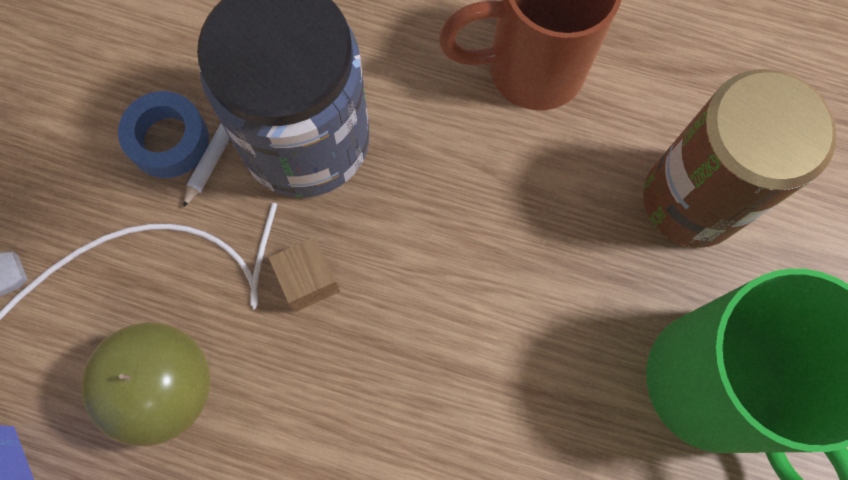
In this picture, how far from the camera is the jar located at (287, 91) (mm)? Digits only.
394
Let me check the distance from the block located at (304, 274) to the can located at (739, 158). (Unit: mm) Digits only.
247
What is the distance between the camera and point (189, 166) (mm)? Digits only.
508
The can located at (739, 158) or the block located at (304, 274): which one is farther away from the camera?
block
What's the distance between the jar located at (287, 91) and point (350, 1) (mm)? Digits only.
180
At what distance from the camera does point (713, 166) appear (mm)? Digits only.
403
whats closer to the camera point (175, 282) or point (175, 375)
point (175, 375)
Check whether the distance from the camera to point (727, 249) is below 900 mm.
yes
